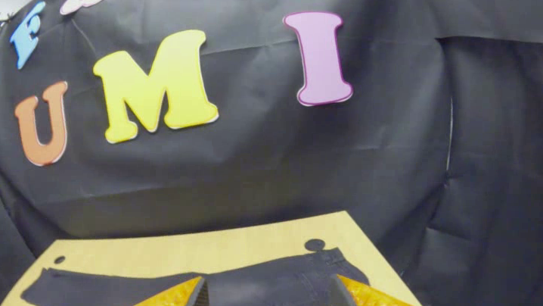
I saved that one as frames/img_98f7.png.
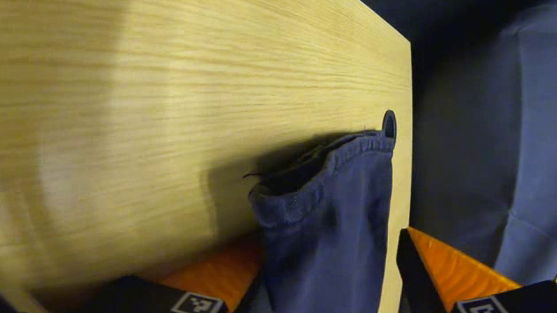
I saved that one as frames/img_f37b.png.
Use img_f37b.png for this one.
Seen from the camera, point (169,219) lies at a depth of 3.9 in.
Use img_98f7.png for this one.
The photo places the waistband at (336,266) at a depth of 17.0 in.
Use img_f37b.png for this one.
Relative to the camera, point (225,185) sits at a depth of 4.7 in.
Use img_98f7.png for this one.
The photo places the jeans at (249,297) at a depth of 15.0 in.
